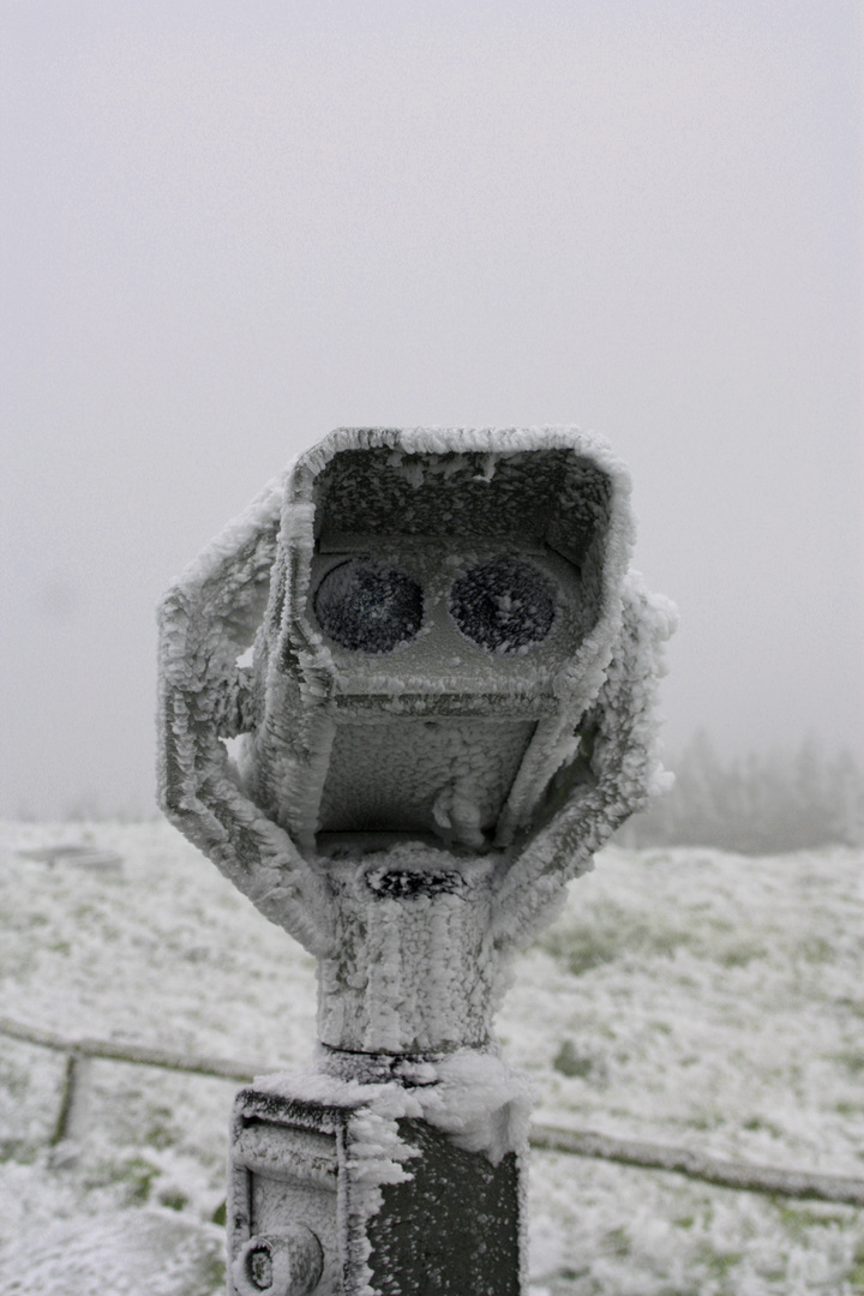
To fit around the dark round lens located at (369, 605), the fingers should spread 0.085 m.
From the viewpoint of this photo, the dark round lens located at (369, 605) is 0.999 m away.
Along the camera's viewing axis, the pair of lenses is 1.003 m out.
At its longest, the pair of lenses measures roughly 0.186 m.
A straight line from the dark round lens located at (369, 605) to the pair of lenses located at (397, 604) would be 0.023 m long.
